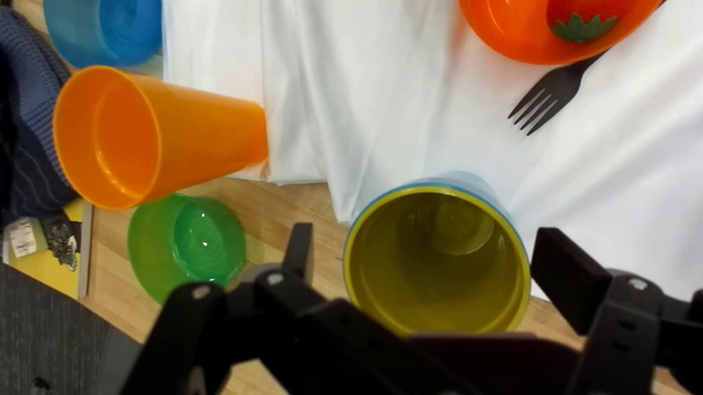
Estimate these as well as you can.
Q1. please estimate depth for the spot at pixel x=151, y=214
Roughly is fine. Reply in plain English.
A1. Measured from the camera, the spot at pixel x=151, y=214 is 16 in away.

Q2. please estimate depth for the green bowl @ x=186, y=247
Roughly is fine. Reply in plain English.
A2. Measured from the camera, the green bowl @ x=186, y=247 is 17 in away.

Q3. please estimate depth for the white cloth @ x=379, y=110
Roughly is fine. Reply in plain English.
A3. Measured from the camera, the white cloth @ x=379, y=110 is 13 in away.

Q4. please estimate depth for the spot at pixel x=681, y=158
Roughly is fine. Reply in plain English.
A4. Measured from the camera, the spot at pixel x=681, y=158 is 11 in away.

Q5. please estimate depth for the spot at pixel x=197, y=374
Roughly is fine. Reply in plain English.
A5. Measured from the camera, the spot at pixel x=197, y=374 is 3 in away.

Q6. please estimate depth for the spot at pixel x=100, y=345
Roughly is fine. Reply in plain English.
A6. Measured from the camera, the spot at pixel x=100, y=345 is 78 in away.

